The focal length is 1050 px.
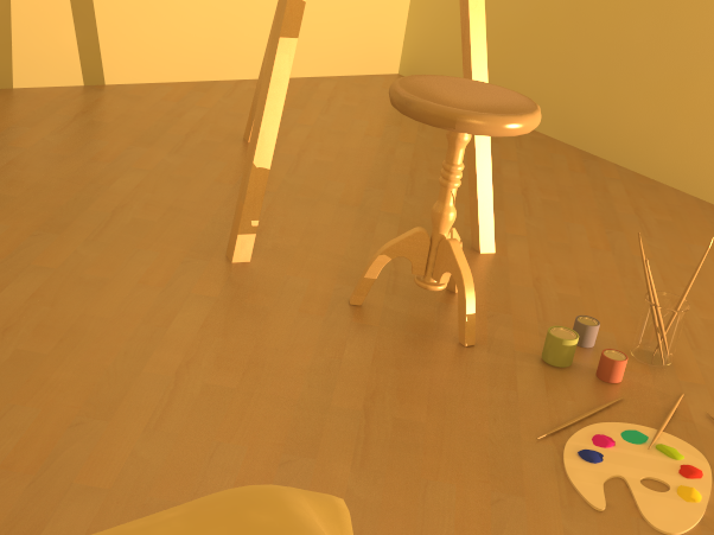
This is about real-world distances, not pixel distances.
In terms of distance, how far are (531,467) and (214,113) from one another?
2.31 metres

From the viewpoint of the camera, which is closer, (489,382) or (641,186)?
(489,382)

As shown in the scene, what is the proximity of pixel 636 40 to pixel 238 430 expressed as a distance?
2.62m

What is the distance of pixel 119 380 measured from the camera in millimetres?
2090

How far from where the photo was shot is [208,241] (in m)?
2.80

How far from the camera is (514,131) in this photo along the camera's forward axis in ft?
7.45

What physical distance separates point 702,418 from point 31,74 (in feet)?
8.86

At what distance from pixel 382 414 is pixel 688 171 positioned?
2203 millimetres

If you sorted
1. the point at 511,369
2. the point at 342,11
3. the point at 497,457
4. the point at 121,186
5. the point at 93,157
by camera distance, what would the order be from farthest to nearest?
the point at 342,11 > the point at 93,157 > the point at 121,186 > the point at 511,369 > the point at 497,457

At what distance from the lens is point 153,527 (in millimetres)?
1028

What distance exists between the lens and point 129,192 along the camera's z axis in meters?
3.05

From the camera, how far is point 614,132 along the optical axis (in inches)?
161

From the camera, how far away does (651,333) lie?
8.09 feet

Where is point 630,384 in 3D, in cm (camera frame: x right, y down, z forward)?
(63, 27, 240)

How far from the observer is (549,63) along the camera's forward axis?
4296mm

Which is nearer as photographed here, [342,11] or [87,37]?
[87,37]

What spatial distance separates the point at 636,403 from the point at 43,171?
1823 millimetres

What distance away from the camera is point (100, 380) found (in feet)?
6.82

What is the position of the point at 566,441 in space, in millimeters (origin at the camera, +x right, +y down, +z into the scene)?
(425, 354, 2122)

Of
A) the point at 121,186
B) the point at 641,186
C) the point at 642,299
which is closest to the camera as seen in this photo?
the point at 642,299

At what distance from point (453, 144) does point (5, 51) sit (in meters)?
2.06

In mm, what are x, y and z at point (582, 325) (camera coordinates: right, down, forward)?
(543, 140, 2520)

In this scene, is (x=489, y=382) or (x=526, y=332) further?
(x=526, y=332)
